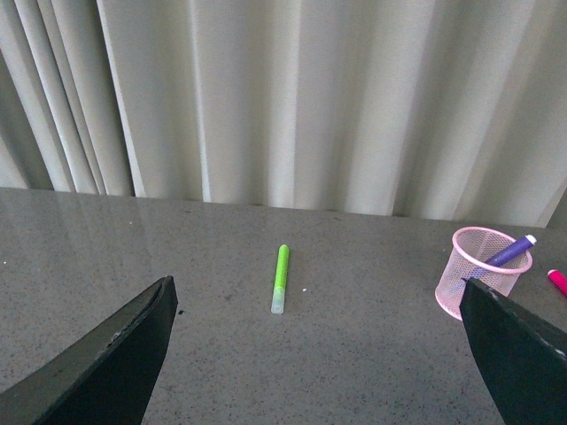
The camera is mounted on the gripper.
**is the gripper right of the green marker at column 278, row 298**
yes

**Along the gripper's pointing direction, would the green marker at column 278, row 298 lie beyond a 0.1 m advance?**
yes

